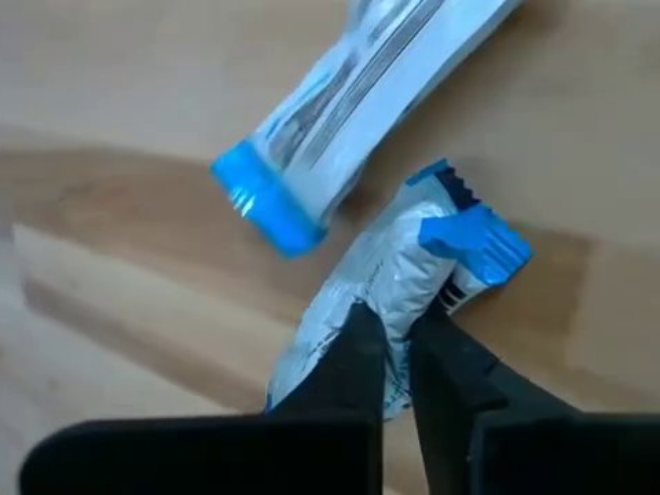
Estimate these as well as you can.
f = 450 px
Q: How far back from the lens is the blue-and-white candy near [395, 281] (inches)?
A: ~4 inches
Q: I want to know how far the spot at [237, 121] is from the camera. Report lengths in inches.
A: ~4 inches
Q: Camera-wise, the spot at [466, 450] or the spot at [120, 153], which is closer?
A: the spot at [466, 450]
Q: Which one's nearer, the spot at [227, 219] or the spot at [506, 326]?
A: the spot at [506, 326]
